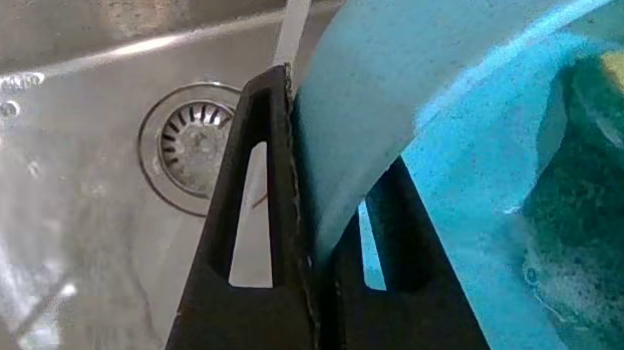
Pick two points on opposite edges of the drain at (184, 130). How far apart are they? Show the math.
Physical size ≈ 9.9 cm
Edges: (166, 201), (197, 84)
Size in pixels = √((197 − 166)² + (201 − 84)²) = 121 px
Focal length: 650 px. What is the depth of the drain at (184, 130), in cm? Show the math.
Depth = focal length × physical size / size in pixels = 650 × 9.9 / 121 = 53.2 cm
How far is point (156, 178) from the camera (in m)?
0.490
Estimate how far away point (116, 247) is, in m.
0.462
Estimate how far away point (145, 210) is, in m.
0.478
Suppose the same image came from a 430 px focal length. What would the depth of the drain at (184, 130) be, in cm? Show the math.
Depth = focal length × physical size / size in pixels = 430 × 9.9 / 121 = 35.2 cm
